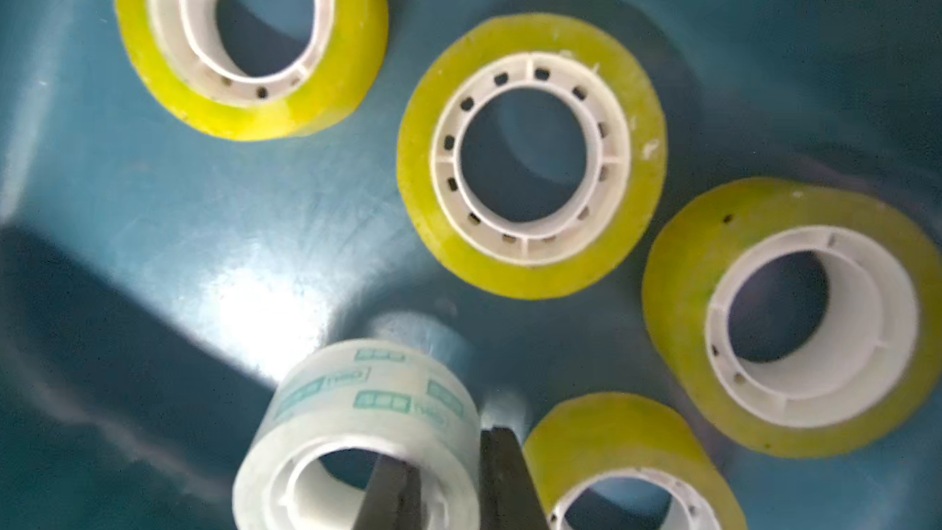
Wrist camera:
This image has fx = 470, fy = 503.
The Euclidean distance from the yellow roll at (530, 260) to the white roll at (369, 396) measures 37 millimetres.
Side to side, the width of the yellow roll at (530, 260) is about 48 millimetres.
